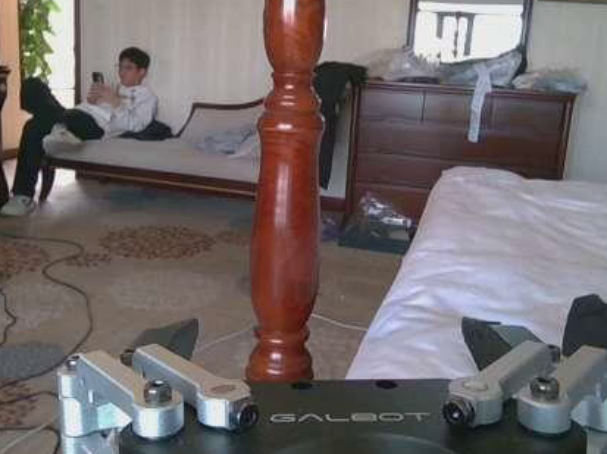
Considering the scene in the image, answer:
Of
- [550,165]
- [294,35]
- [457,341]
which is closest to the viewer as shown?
[457,341]

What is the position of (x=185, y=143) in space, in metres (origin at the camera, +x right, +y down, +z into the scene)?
(-0.749, -0.538, 3.675)

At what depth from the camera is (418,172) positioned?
324.2cm

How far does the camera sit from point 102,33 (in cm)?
408.5

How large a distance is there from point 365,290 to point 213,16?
2322mm

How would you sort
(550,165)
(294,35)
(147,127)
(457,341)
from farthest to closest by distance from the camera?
(147,127) → (550,165) → (294,35) → (457,341)

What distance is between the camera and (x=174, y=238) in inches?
119.45

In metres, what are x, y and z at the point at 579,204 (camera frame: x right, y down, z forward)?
(0.668, -0.054, 1.397)

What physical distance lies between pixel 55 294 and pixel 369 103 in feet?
6.33

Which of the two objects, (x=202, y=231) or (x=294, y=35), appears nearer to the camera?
(x=294, y=35)

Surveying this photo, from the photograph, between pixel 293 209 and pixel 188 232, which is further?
pixel 188 232

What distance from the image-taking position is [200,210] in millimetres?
3589

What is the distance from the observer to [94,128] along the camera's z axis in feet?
11.69

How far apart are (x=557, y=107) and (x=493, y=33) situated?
0.69 meters

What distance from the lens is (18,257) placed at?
256.3cm

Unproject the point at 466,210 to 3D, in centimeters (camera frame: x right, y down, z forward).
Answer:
(34.8, -3.6, 123.7)

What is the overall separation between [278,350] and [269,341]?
17 millimetres

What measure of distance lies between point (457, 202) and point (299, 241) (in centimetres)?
68.2

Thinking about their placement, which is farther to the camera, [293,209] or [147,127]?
[147,127]

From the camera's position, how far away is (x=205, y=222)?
335.0cm

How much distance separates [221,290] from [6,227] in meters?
1.37

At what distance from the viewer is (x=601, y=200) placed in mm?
1444

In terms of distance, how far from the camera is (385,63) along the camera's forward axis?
3.22 meters
